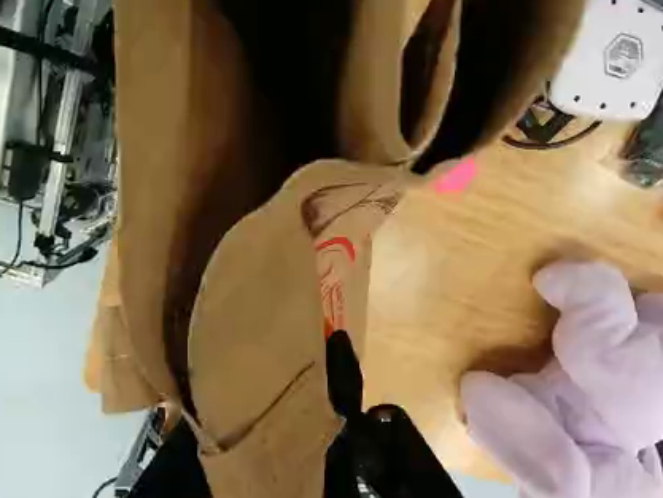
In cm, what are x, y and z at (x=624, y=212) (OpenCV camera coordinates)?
(34.3, -4.3, 47.9)

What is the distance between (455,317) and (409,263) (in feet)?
0.32

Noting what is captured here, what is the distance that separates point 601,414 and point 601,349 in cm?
6.9

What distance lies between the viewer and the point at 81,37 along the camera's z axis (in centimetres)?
57.5

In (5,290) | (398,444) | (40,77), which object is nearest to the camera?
(398,444)

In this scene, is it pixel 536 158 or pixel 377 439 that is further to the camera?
pixel 536 158

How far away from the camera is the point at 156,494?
0.10 metres

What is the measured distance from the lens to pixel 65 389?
3.802 feet

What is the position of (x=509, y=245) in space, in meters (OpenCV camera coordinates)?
(0.208, -0.003, 0.470)

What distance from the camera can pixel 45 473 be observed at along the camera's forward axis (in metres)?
1.24

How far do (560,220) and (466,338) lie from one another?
0.583 ft

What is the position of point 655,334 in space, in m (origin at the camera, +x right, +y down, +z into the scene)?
(0.327, 0.087, 0.409)

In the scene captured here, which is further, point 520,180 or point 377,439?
point 520,180

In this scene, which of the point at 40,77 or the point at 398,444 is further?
the point at 40,77

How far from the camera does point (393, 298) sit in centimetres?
46.8

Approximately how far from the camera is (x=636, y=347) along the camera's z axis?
407 mm

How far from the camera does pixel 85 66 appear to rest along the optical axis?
55.4 cm

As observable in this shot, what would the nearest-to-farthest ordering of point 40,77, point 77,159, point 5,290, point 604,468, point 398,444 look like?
1. point 398,444
2. point 604,468
3. point 40,77
4. point 77,159
5. point 5,290

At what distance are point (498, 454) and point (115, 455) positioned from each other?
53.38 inches

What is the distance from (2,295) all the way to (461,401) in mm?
1267

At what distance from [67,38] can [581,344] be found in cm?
81.8

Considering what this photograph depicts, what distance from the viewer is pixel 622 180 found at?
0.47 m

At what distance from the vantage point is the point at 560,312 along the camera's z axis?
1.516ft
